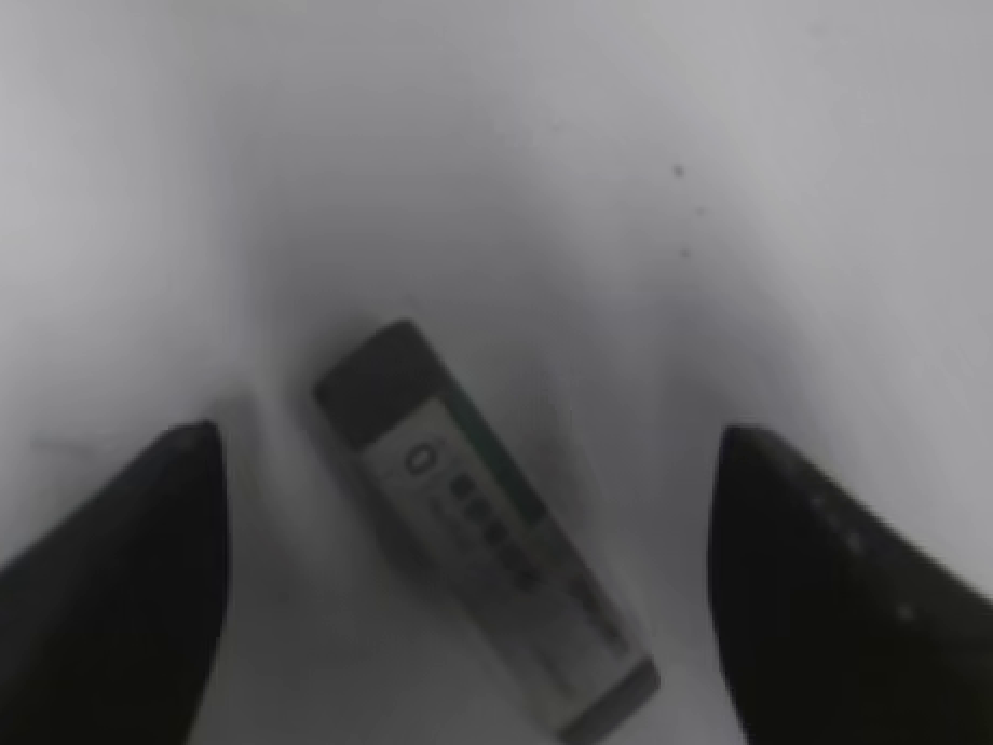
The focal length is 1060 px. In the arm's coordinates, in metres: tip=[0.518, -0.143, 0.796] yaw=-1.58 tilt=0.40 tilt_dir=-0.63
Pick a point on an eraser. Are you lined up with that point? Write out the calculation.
Eraser: at (484, 564)
Where the gripper would land: (430, 480)
Gap right in the image ≈ 0.008 m
Gap up in the image ≈ -0.011 m
Image right, in the arm's axes = (cos(yaw), sin(yaw)) = (cos(-1.58), sin(-1.58)) = (-0.009, -1.000)
Image up, in the arm's axes = (-sin(yaw), cos(yaw)) = (1.000, -0.009)
Move = gap right × image right + gap up × image up = 0.008 × (-0.009, -1.000) + (-0.011) × (1.000, -0.009) = (-0.011, -0.008) m
Target = tip + move = (0.518, -0.143) + (-0.011, -0.008) = (0.507, -0.151) m
Distance to move = √((-0.011)² + (-0.008)²) = 0.014 m
Lined up (within 0.02 m)? 0.014 < 0.02, so yes
